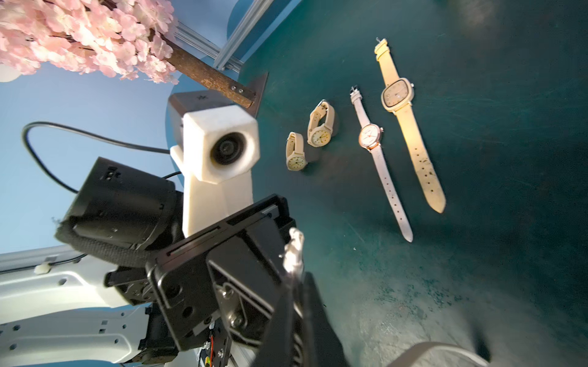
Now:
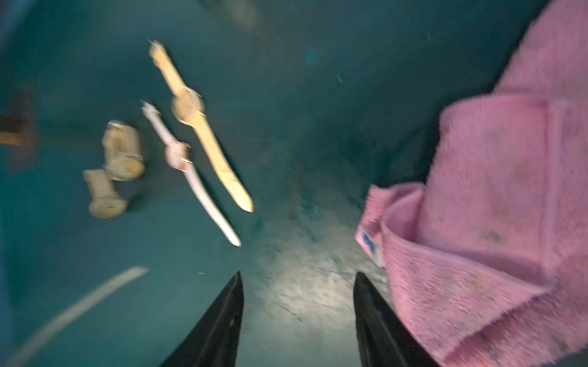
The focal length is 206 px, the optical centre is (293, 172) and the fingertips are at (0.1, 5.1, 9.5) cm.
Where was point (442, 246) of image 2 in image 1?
out of view
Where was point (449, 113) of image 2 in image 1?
out of view
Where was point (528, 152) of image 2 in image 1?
out of view
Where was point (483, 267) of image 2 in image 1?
out of view
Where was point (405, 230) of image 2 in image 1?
out of view
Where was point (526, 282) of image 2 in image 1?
out of view
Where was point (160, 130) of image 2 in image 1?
[360, 113]
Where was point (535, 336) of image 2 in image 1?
out of view
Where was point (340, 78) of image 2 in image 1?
out of view
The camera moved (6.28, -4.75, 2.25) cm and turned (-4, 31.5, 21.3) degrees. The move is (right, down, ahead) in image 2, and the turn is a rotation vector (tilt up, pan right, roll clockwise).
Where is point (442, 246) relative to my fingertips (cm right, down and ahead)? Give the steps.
Match in image 1: out of view, so can't triangulate
Estimated depth ≈ 12.2 cm
Right of the camera ≈ 8.8 cm
Down from the camera ≈ 4.1 cm
From the fingertips = (right, down, depth) - fingertips = (8.8, 4.1, 12.2) - (0.1, 5.1, 9.5) = (8.7, -1.0, 2.7) cm
Would the fingertips close on that exact spot? no
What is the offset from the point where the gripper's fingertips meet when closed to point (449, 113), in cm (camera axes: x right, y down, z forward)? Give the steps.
Match in image 1: out of view, so can't triangulate
Estimated depth ≈ 13.5 cm
Right of the camera ≈ 10.2 cm
Down from the camera ≈ -3.6 cm
From the fingertips = (right, down, depth) - fingertips = (10.2, -3.6, 13.5) - (0.1, 5.1, 9.5) = (10.1, -8.7, 4.0) cm
Would the fingertips close on that exact spot? no
